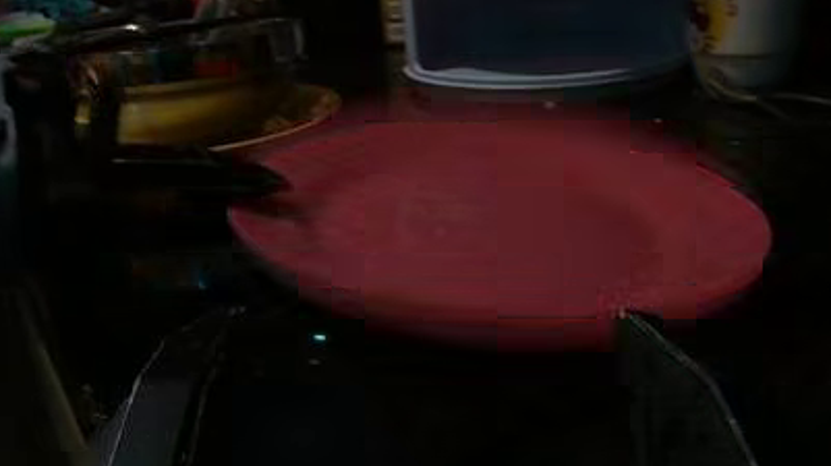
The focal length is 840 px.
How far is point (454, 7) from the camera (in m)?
0.637
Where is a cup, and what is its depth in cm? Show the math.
Position in the image: (744, 13)
Edge pixels: (689, 24), (800, 24)
Span in pixels = 800 − 689 = 111 px
Actual span ≈ 7.5 cm
Depth = focal length × actual span / span in pixels = 840 × 7.5 / 111 = 56.8 cm
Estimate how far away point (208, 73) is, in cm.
52.8
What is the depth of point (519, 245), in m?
0.332
